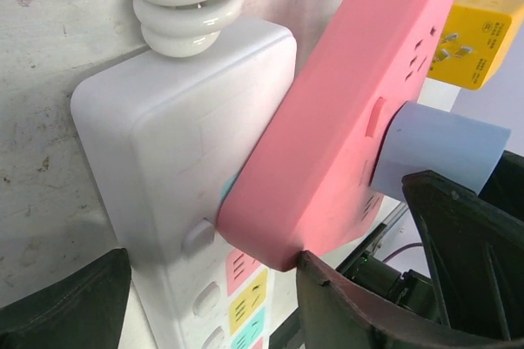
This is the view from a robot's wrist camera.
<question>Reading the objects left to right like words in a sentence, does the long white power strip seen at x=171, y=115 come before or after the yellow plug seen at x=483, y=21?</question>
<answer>before</answer>
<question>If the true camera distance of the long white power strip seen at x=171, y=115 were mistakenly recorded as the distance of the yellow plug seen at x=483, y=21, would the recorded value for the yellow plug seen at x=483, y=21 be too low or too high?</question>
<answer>too low</answer>
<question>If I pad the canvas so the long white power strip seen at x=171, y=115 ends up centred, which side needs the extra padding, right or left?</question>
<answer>left</answer>
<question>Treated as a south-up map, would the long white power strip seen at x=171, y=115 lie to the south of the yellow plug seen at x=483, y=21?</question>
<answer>no</answer>
